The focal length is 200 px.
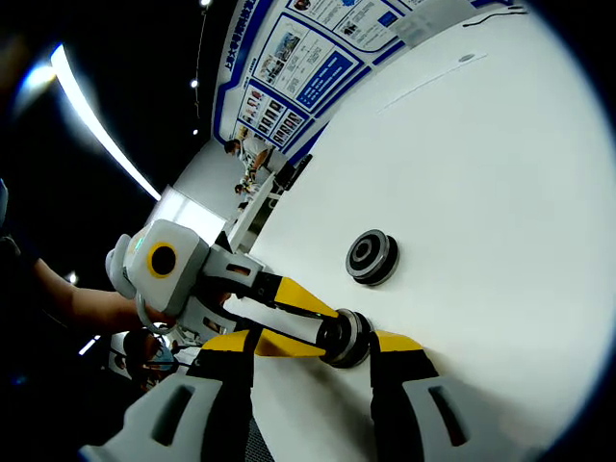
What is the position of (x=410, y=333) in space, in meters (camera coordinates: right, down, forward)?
(0.058, 0.056, 0.101)

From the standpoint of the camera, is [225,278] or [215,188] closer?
[225,278]

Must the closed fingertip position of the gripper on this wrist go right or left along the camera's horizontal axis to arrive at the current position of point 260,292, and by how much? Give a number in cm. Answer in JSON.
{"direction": "left", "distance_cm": 4.2}

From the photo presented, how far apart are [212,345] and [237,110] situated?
3.79 meters

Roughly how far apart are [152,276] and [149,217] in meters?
4.80

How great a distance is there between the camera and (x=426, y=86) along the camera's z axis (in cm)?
24.2

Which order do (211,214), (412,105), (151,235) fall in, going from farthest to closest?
(211,214), (412,105), (151,235)

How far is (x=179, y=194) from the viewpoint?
375.5 cm

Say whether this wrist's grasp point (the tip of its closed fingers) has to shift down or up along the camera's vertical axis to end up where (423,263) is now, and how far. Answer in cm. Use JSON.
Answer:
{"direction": "up", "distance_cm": 4.5}

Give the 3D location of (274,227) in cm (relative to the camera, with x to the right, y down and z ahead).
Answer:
(-9.9, -2.8, 53.7)

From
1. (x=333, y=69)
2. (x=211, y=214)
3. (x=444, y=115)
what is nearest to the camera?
(x=444, y=115)

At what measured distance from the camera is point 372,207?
0.21 meters

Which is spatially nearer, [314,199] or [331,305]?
[331,305]

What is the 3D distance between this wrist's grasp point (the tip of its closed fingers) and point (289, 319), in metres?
0.11

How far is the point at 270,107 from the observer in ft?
8.47

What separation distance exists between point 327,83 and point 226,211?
3241 mm

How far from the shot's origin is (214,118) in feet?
10.75

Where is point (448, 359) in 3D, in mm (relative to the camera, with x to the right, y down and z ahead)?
(69, 61, 72)

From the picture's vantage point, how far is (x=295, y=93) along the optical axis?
220.9 cm

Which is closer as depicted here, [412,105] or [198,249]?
[198,249]

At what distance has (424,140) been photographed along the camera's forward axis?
18.5 cm

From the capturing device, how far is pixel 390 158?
23.0 cm

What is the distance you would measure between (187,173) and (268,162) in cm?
284.1

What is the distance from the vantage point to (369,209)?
21.1 centimetres

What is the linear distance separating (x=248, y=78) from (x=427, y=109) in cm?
301.3

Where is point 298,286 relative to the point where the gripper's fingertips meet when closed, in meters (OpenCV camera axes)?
(-0.013, -0.028, 0.015)

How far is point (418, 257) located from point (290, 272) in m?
0.20
